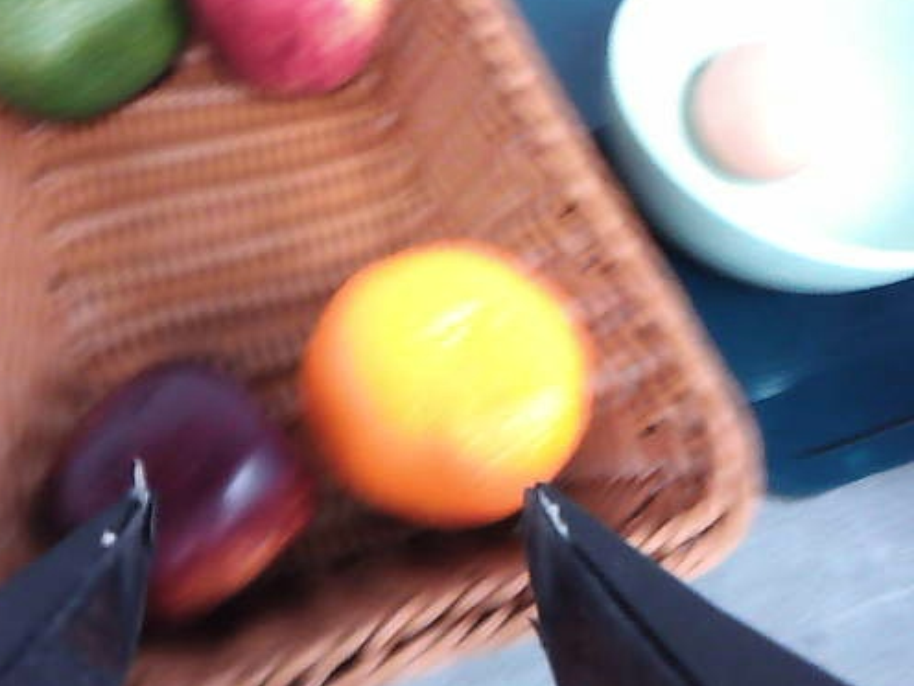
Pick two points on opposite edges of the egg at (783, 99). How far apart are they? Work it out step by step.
Actual size ≈ 5.4 cm
Opposite edges: (773, 40), (796, 171)
Size in pixels = √((796 - 773)² + (171 - 40)²) = 133 px
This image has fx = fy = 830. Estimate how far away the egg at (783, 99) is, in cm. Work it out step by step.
Depth = focal length × actual size / size in pixels = 830 × 5.4 / 133 = 33.7 cm
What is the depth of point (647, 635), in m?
0.085
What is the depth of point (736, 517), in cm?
20.5
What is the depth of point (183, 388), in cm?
20.3
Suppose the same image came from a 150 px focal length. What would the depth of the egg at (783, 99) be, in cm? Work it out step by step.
Depth = focal length × actual size / size in pixels = 150 × 5.4 / 133 = 6.1 cm
